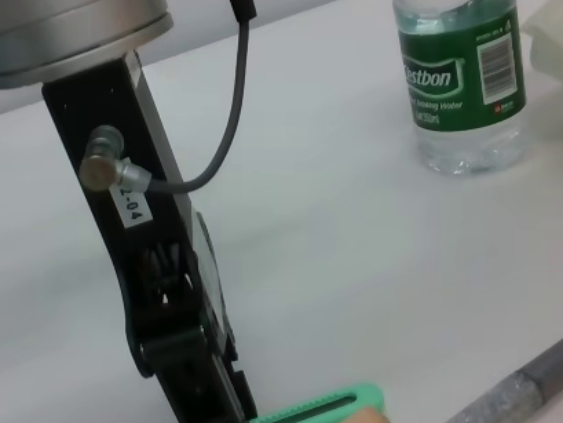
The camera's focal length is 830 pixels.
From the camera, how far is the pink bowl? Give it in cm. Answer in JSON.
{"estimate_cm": null}

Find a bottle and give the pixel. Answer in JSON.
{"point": [459, 36]}

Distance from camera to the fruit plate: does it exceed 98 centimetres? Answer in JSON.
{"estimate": null}

